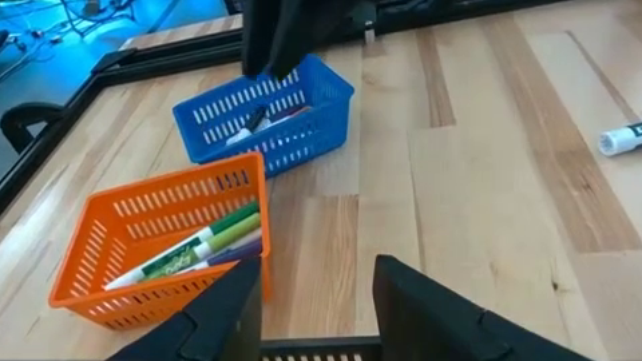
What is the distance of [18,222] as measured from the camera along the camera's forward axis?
1.423 feet

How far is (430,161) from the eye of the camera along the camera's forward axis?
0.378 metres

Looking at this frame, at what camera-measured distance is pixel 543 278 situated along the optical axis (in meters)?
0.277

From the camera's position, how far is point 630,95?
0.391 metres

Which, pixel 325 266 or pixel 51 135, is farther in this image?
pixel 51 135

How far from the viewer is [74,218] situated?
41.9 cm

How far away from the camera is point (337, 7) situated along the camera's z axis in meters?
0.282

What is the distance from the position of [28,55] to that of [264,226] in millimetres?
4478

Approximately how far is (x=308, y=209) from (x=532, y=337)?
0.298 m

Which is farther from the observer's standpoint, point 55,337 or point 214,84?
point 214,84

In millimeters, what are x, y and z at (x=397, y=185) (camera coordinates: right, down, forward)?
(62, 4, 363)

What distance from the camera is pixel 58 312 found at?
329 mm

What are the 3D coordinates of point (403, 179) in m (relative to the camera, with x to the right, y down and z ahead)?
(0.067, 0.000, 0.367)

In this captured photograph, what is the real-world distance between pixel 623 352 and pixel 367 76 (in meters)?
0.357

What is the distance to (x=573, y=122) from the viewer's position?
379 mm

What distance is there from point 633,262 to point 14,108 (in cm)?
68.4

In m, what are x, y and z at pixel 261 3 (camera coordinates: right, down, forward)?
(-0.042, -0.121, 0.300)

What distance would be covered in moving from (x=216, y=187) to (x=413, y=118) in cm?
20.2

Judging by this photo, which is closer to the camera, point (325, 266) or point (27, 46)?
point (325, 266)

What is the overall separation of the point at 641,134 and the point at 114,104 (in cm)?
59.4

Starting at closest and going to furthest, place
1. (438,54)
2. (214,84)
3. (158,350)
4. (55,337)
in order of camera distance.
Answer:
(158,350)
(55,337)
(438,54)
(214,84)

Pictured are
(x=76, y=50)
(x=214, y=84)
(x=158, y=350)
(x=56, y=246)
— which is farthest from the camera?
(x=76, y=50)

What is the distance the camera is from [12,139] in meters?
0.575
